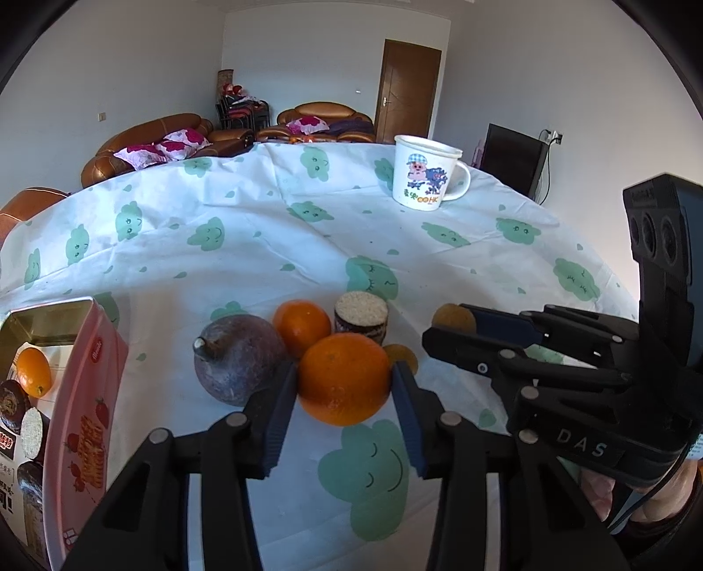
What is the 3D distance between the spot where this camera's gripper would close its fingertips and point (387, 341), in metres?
0.054

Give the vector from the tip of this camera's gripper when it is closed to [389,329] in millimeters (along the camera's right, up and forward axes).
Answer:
(32, 15, 52)

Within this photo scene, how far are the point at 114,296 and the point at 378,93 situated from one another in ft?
14.380

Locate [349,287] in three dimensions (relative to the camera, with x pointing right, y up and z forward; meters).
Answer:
(0.005, 0.011, 0.213)

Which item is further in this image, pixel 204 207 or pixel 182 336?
pixel 204 207

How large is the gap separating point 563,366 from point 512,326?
0.053 meters

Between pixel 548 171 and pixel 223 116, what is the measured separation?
13.181 feet

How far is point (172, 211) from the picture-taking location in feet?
0.932

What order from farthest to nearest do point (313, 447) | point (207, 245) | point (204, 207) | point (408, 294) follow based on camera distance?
1. point (204, 207)
2. point (207, 245)
3. point (408, 294)
4. point (313, 447)

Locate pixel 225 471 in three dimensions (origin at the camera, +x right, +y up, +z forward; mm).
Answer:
(-30, -44, 53)

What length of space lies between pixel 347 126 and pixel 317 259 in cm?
351.7

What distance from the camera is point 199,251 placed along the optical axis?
23.8 cm

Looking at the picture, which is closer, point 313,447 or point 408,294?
point 313,447

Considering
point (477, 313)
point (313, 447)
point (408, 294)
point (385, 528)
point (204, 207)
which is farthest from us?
point (204, 207)

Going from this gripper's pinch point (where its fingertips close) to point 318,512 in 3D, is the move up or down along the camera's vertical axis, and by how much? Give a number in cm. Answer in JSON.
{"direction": "down", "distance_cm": 6.4}

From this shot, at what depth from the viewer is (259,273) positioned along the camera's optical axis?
8.65 inches

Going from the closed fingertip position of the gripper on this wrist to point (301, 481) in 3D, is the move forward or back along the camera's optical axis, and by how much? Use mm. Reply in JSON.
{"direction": "back", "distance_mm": 23}

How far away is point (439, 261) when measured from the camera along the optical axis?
260 mm

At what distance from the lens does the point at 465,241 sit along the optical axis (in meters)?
0.301

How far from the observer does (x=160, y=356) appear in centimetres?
14.8

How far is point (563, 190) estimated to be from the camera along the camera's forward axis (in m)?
1.013

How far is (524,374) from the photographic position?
0.085m

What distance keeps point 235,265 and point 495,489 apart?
256mm

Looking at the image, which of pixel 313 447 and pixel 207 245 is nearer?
pixel 313 447

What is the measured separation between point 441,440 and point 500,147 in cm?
203.4

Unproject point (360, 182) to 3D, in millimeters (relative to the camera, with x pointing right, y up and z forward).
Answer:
(25, 183, 389)

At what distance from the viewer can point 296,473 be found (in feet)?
0.361
